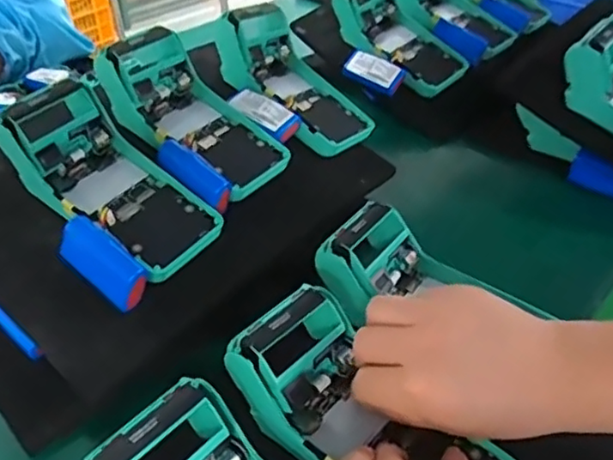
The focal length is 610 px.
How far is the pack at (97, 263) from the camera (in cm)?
42.2
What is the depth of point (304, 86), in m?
0.561
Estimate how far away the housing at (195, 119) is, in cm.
52.8
